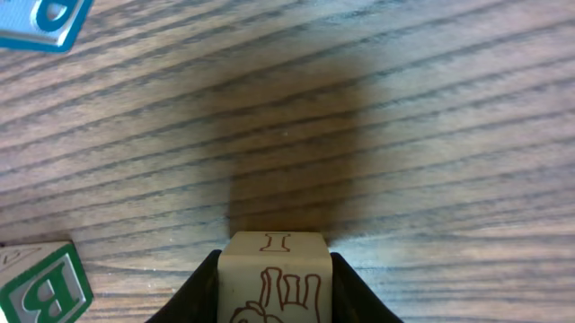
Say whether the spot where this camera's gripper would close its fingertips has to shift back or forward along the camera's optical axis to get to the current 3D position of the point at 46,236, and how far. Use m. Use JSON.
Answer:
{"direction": "forward", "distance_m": 0.020}

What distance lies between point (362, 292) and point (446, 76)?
66 mm

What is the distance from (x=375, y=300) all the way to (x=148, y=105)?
0.289 feet

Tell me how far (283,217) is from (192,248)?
0.037m

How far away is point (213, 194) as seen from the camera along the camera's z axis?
10.3 centimetres

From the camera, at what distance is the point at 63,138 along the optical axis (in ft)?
0.336

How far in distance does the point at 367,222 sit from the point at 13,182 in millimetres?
132

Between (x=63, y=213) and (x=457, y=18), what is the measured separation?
0.150 meters

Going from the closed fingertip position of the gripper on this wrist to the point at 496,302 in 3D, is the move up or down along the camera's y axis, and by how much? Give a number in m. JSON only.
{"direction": "down", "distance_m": 0.018}

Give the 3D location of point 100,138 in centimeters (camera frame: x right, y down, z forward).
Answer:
(-6.5, -0.8, 10.1)

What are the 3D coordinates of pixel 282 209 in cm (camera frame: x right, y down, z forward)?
(-0.1, 1.7, 10.3)

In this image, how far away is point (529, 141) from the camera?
3.51 inches

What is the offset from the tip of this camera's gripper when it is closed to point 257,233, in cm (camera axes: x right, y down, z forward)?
(-1.0, -0.9, 0.8)

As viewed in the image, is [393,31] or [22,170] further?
[22,170]

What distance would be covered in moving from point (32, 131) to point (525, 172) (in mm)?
167

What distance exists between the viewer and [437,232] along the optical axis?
100 mm

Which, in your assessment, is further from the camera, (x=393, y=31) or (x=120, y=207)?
(x=120, y=207)

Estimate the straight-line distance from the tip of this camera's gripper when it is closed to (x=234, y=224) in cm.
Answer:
2.4

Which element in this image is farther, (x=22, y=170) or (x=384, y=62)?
(x=22, y=170)

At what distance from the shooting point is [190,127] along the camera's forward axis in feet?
0.319

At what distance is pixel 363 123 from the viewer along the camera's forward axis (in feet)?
0.302

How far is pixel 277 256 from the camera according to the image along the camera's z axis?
8.2cm

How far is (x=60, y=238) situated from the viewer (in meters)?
0.115

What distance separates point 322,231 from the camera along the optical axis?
10.4 centimetres

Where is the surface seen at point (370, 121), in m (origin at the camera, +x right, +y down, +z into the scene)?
(0.027, -0.012, 0.092)
